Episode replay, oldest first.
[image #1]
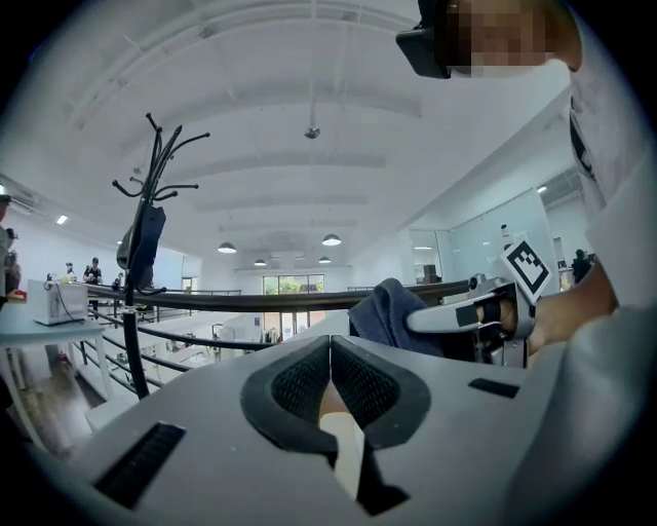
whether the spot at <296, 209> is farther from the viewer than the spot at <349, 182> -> Yep.
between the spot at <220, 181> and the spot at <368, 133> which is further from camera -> The spot at <220, 181>.
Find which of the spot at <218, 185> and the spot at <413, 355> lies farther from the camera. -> The spot at <218, 185>.
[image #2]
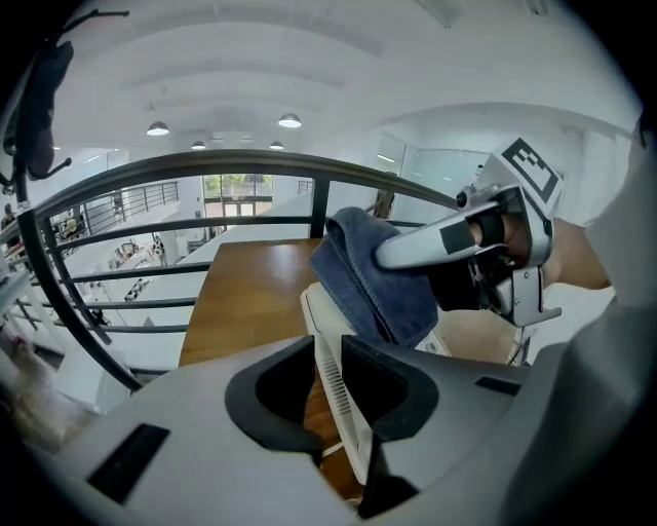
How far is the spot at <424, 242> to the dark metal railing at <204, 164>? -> ~1.9 ft.
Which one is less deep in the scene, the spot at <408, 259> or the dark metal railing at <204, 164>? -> The spot at <408, 259>.
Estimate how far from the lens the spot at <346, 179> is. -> ~1.9 ft.
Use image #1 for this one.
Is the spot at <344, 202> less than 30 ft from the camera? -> Yep.
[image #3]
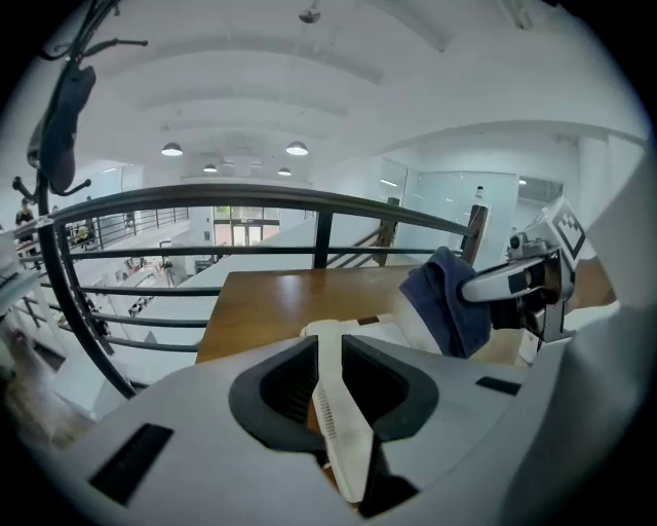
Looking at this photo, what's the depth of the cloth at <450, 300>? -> ~0.5 ft.
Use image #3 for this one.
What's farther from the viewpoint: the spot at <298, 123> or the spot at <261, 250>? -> The spot at <298, 123>.
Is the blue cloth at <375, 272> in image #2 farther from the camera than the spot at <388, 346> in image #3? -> Yep.
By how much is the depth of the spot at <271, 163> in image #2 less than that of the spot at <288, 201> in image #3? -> 0.3 ft.
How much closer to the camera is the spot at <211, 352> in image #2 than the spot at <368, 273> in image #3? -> 1.5 ft.
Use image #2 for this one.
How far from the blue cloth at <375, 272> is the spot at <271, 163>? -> ~1.7 ft.
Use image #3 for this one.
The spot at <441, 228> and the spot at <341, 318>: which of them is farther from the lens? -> The spot at <441, 228>.
